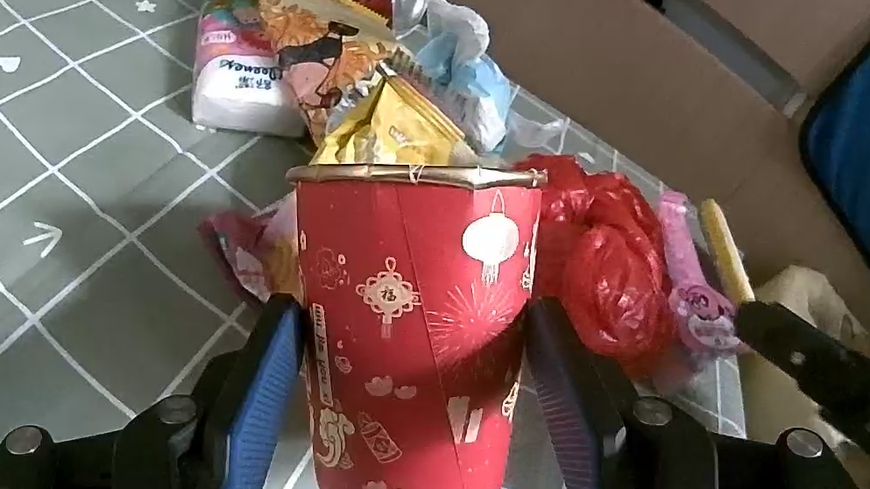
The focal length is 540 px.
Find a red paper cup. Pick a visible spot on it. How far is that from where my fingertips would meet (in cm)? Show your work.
Where the fingertips would meet: pixel (410, 305), depth: about 13.1 cm
Red paper cup: pixel (413, 262), depth: about 9.7 cm
Ahead = object depth - fingertip depth = 9.7 - 13.1 = -3.4 cm
Right of the fingertips: about 0.1 cm
Down from the fingertips: about -1.7 cm
Straight-line distance = sqrt(ahead^2 + right^2 + down^2) = sqrt((-3.4)^2 + 0.1^2 + (-1.7)^2) = 3.8 cm
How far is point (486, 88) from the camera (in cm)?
26.5
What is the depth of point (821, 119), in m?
0.330
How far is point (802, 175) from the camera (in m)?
0.366
